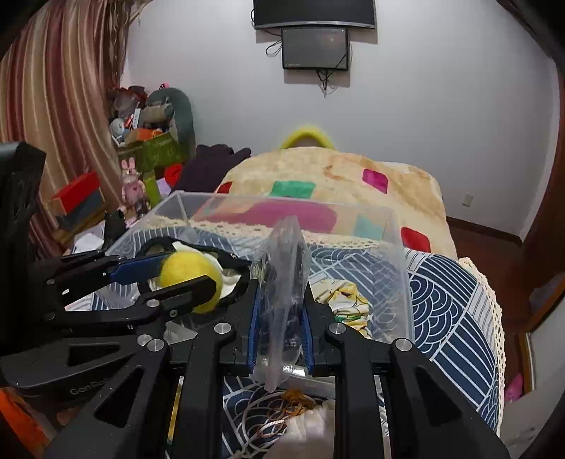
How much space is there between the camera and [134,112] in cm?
128.0

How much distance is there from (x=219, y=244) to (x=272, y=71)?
4.466 ft

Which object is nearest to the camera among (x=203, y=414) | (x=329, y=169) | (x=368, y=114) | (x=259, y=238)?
(x=203, y=414)

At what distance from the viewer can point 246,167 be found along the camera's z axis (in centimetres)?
66.0

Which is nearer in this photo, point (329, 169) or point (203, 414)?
point (203, 414)

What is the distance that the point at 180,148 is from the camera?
4.929 feet

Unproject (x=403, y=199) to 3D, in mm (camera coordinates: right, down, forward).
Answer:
(375, -104, 560)

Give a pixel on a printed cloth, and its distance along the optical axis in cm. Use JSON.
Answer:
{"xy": [348, 300], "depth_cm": 16.8}

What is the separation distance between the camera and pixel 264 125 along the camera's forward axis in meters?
1.39

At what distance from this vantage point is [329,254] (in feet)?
0.82

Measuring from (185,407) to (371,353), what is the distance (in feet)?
0.22

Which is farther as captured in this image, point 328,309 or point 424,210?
point 424,210

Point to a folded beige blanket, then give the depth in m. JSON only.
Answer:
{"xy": [335, 177], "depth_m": 0.573}

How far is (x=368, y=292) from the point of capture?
7.74 inches

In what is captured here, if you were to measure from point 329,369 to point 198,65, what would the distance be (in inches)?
71.25

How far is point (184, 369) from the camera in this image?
63 mm

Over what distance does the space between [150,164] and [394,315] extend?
62.64 inches

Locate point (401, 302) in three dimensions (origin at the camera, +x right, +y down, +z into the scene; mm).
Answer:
(77, 42, 115)

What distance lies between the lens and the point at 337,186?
50.3cm

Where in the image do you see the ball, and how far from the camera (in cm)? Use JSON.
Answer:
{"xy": [189, 264], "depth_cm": 13.9}
